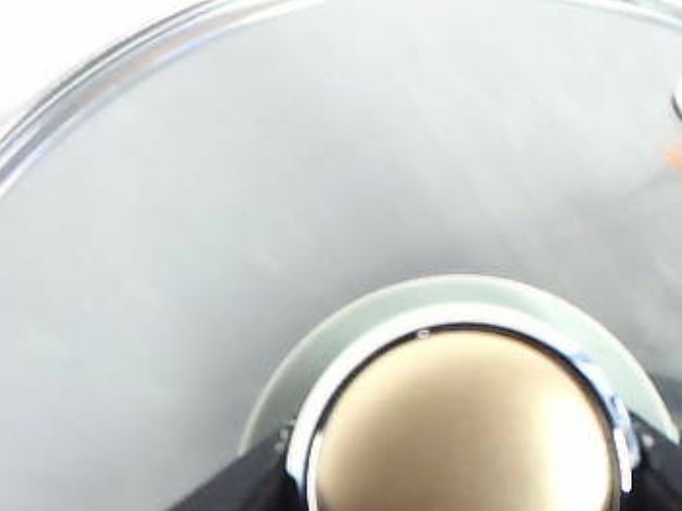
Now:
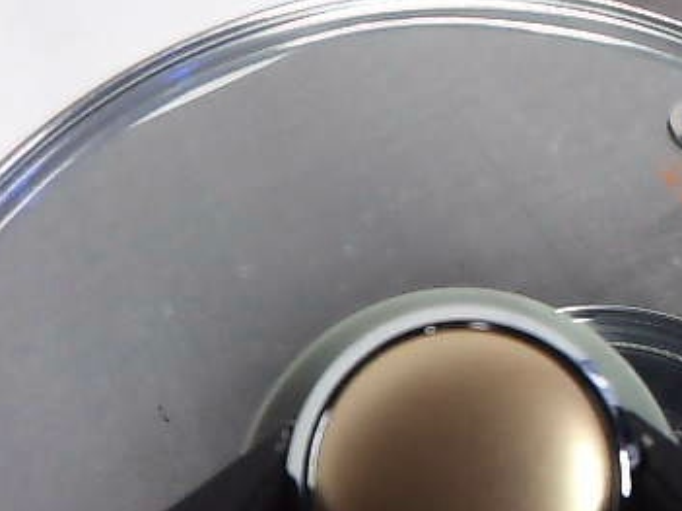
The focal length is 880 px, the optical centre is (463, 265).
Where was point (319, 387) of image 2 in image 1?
moved
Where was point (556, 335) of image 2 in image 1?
moved
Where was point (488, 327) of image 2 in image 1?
moved
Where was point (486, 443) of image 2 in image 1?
moved
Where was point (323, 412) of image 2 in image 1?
moved
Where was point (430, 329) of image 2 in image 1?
moved
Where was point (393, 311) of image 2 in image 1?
moved
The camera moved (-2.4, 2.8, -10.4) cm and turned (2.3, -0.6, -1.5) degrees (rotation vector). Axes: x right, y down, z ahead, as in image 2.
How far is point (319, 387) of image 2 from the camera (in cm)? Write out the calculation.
Same point in image 1: it moved, so can't triangulate
Depth: about 10.9 cm
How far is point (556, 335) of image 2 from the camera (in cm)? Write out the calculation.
Same point in image 1: it moved, so can't triangulate
Depth: about 11.1 cm
